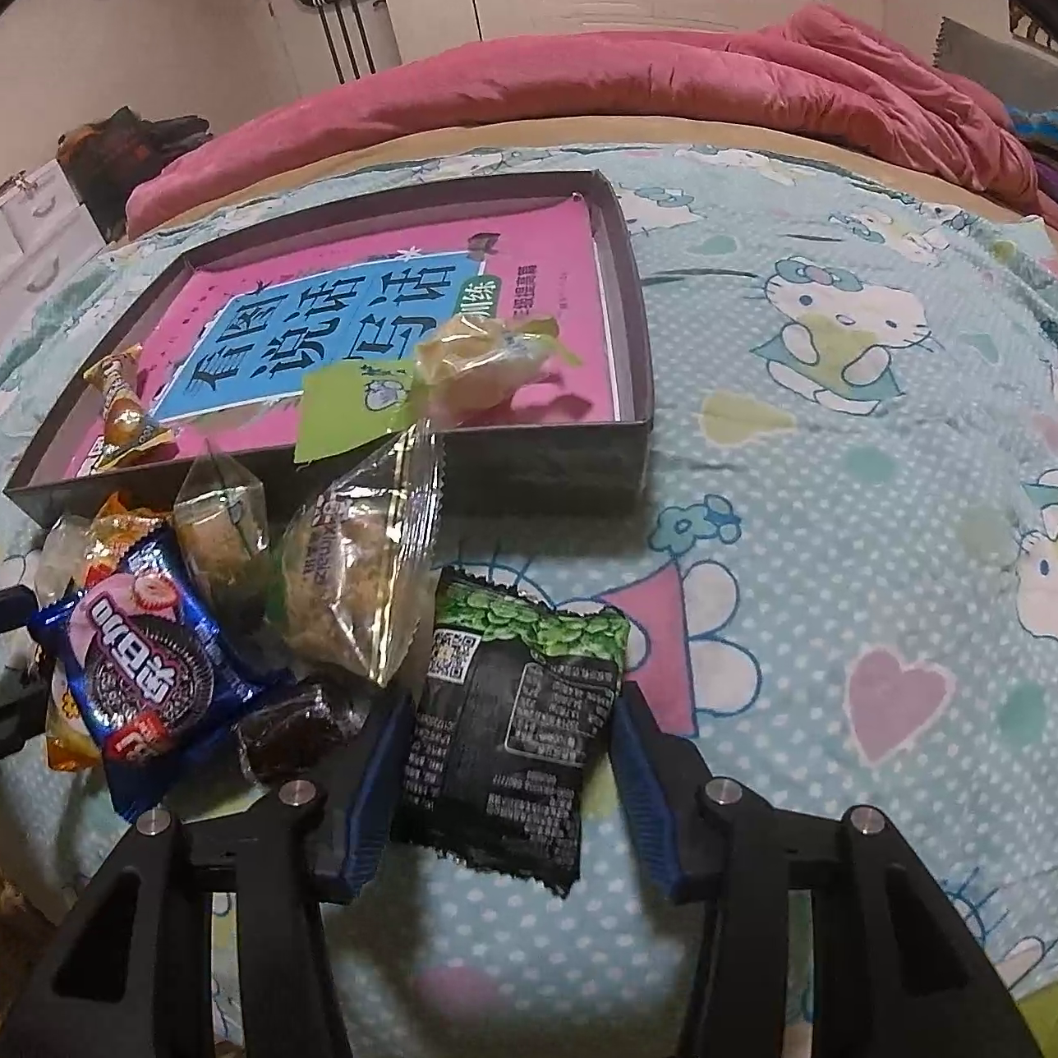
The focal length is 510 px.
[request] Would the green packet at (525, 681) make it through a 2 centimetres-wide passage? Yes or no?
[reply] no
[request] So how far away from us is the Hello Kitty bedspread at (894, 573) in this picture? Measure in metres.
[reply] 0.116 metres
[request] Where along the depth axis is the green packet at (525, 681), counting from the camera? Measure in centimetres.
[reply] 10.8 centimetres
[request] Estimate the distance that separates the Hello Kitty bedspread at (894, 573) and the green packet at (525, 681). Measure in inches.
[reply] 4.4 inches
